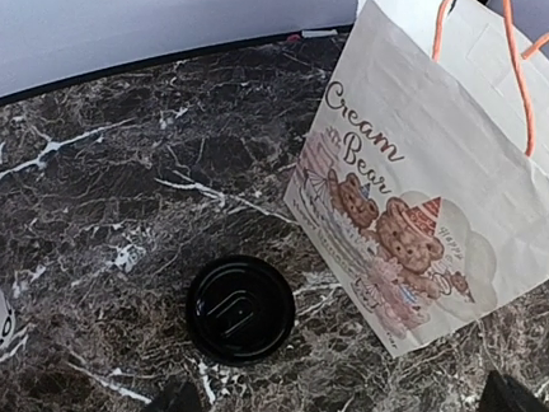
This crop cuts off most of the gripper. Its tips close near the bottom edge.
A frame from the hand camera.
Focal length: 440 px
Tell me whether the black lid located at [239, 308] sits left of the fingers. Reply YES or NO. YES.
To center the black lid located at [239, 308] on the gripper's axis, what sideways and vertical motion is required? It's 0.081 metres to the left and 0.157 metres down in the gripper's frame.
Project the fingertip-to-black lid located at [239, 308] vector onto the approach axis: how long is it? 0.209 metres ahead.
